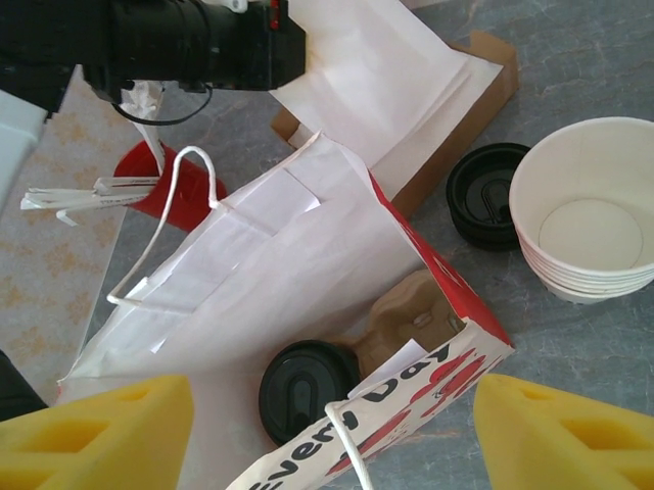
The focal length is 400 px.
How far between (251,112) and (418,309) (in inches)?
16.06

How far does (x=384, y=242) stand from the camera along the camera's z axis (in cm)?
32.4

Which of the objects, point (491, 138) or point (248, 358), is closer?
point (248, 358)

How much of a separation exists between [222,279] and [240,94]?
0.474 meters

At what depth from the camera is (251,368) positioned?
1.162 feet

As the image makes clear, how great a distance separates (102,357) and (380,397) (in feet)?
0.558

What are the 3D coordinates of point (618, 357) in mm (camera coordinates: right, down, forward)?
(237, 96, 326)

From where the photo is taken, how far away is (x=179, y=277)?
22.6 centimetres

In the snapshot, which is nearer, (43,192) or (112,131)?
(43,192)

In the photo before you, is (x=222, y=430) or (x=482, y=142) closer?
(x=222, y=430)

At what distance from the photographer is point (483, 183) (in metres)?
0.376

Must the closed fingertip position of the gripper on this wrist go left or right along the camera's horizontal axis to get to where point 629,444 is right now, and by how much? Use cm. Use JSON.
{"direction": "right", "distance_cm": 4.9}

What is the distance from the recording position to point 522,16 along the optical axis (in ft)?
1.503

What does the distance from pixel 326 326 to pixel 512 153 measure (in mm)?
234

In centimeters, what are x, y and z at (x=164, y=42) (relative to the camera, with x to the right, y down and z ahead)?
(-11.1, -13.3, 26.3)

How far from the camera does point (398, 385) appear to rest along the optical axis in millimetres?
164

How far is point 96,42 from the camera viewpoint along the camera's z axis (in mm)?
228

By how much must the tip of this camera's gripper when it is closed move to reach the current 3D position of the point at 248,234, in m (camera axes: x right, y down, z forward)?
(-0.048, -0.039, 0.138)

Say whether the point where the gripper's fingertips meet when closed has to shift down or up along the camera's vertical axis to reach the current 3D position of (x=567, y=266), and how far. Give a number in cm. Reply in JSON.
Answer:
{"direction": "up", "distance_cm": 2.2}

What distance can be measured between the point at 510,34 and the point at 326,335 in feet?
1.315

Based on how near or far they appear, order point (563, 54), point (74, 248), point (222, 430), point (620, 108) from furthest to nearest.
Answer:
point (74, 248) → point (563, 54) → point (620, 108) → point (222, 430)

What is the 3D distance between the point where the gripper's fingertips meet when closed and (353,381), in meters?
0.241

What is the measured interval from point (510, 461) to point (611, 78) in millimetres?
451

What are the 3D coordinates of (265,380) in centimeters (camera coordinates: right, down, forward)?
(-5.5, 11.5, 33.0)

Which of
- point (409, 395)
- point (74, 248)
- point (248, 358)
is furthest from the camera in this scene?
point (74, 248)

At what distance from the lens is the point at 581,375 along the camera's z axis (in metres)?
0.333

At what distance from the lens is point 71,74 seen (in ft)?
0.735
